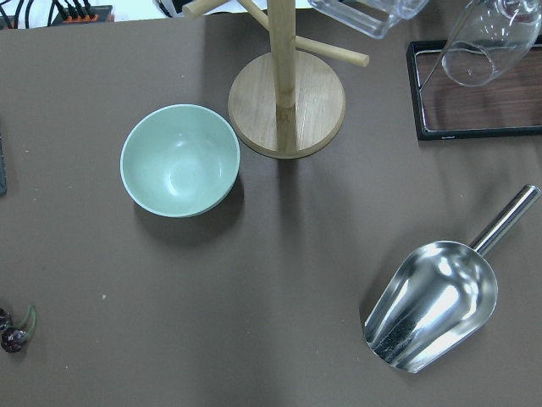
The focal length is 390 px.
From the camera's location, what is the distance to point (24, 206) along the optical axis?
489 mm

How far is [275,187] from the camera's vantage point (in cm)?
48.0

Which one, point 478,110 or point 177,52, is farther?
point 177,52

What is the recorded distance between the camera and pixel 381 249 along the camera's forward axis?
17.89 inches

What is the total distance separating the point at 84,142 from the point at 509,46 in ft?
1.663

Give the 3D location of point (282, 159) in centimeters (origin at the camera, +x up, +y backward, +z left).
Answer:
(5.3, -49.0, -1.3)

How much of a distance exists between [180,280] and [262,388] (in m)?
0.150

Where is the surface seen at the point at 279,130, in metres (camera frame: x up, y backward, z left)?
(0.090, -0.489, -0.010)

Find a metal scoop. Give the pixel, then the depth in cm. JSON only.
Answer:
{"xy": [433, 305], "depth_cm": 41.4}

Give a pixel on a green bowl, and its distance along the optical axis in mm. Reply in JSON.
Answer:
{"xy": [179, 162], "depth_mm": 483}

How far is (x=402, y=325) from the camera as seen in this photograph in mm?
413

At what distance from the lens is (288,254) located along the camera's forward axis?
45.8 cm

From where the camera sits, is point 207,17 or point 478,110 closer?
point 478,110

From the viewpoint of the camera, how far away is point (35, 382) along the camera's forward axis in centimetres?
43.3

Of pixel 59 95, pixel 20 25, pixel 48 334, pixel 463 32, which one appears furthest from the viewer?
pixel 20 25

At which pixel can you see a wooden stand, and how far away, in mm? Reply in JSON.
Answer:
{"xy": [288, 102], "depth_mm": 479}

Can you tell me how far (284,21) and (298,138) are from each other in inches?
6.35

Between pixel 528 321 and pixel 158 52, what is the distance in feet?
1.839

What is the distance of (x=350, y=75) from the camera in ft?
1.693

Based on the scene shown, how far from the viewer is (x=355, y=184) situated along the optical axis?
477 mm
